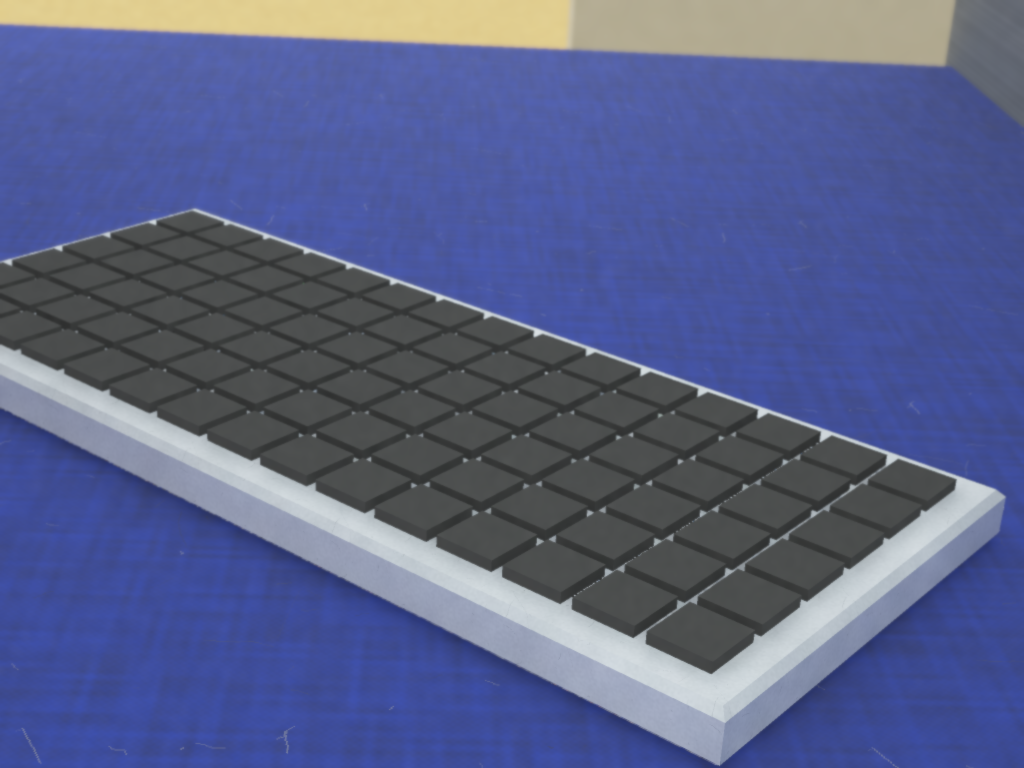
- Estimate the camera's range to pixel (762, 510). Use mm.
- About 390 millimeters.
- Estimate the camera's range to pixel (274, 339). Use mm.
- About 468 millimeters.
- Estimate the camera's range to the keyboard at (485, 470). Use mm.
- About 401 millimeters.
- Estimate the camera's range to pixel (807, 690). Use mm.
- About 348 millimeters.
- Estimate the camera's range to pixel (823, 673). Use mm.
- About 353 millimeters.
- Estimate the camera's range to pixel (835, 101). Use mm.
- About 827 millimeters.
